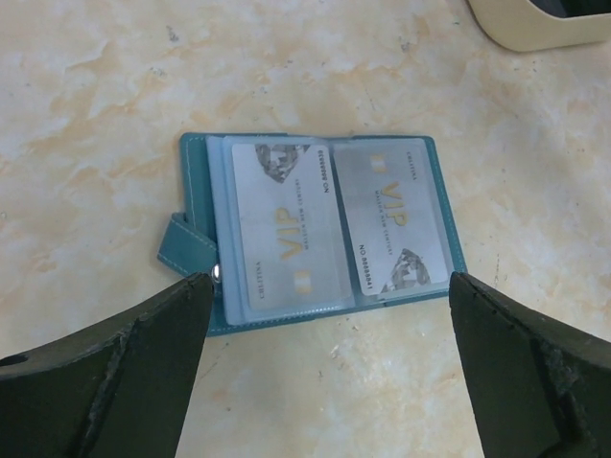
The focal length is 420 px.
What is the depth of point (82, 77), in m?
0.208
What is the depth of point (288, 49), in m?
0.255
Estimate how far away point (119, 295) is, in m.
0.190
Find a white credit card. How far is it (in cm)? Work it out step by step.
Pixel: (383, 171)
Edges: (376, 141), (408, 292)
Size in the image = sqrt((408 - 376)^2 + (292 - 141)^2) = 154 px
Actual size ≈ 9.1 cm
Depth = focal length * actual size / size in the image = 420 * 9.1 / 154 = 24.8 cm
